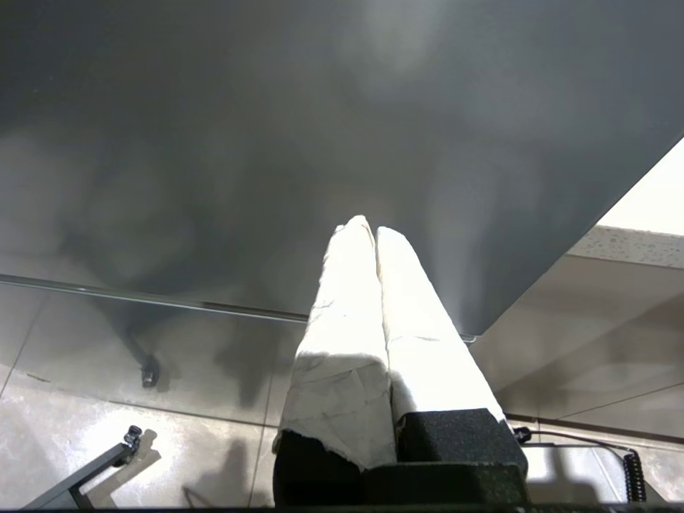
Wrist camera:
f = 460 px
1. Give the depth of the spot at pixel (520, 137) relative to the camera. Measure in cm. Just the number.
10.9
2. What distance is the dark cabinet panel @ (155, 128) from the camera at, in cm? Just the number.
12.1
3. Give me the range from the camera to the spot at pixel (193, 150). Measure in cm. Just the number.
12.7
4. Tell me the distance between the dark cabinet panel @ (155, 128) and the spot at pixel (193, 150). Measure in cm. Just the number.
1.1
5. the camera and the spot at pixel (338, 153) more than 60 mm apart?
yes
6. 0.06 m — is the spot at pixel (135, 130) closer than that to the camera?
no
